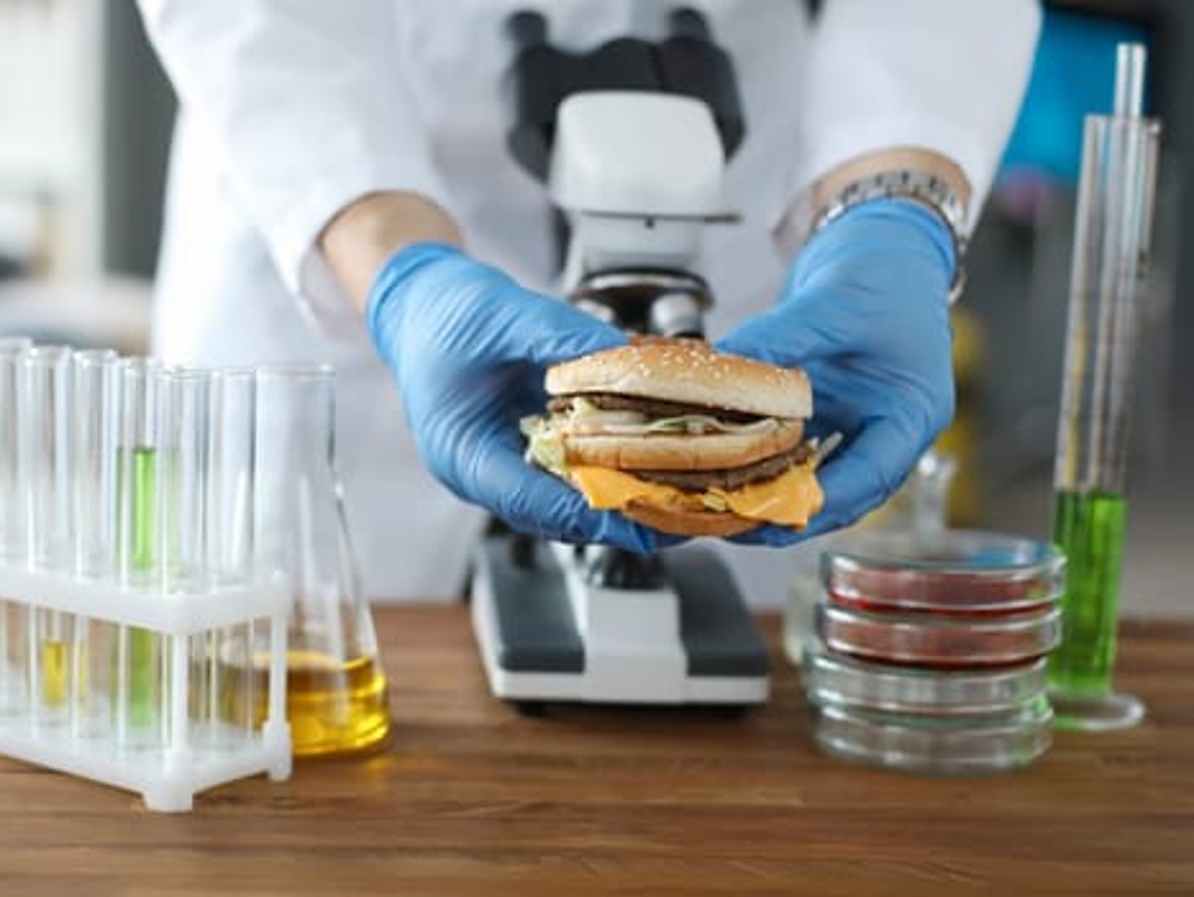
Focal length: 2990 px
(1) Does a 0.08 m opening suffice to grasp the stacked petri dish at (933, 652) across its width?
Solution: No
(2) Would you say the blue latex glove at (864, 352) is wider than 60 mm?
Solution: Yes
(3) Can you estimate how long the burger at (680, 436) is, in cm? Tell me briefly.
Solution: Tip to tip, the burger at (680, 436) measures about 10.9 cm.
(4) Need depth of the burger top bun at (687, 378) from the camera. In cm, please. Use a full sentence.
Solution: Seen from the camera, the burger top bun at (687, 378) lies at a depth of 109.9 cm.
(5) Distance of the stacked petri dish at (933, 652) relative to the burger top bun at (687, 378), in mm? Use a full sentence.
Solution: Measured in 3D, the distance from the burger top bun at (687, 378) to the stacked petri dish at (933, 652) is 147 mm.
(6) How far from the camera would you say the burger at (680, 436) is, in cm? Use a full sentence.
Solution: The range from the camera to the burger at (680, 436) is 110.9 cm.
